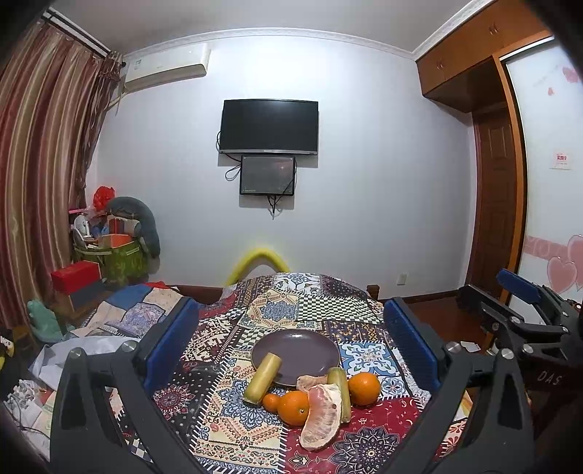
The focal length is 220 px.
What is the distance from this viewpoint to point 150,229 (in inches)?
58.53

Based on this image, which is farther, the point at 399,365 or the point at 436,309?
the point at 436,309

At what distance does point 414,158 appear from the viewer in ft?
5.432

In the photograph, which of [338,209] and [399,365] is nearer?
[399,365]

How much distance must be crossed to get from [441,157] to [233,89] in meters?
1.922

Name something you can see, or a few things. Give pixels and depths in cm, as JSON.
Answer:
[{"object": "dark purple plate", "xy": [298, 350], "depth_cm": 47.4}, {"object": "green bag", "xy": [116, 259], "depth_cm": 118.2}, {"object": "cluttered bed", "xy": [109, 321], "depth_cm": 64.0}, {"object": "yellow foam arch", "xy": [258, 254], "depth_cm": 167.8}, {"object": "patchwork-covered table", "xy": [310, 306], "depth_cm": 74.5}, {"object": "wooden floor", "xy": [437, 321], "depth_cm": 154.4}]

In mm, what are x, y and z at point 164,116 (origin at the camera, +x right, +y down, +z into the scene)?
(-1063, -987, 1449)

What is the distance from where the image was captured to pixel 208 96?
1457 millimetres

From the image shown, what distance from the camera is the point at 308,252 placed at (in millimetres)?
1726

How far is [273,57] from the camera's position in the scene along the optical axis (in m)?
1.434

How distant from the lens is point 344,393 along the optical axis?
0.295 m

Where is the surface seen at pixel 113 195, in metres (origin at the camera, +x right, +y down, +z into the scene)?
(-1.556, -0.338, 1.463)

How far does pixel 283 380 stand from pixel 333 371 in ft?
0.331

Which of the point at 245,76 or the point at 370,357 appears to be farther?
the point at 245,76

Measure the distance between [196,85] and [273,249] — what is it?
1.523 m

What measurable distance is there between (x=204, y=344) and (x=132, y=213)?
1.448 meters

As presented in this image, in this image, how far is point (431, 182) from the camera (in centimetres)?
170.3

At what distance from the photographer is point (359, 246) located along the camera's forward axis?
68.94 inches
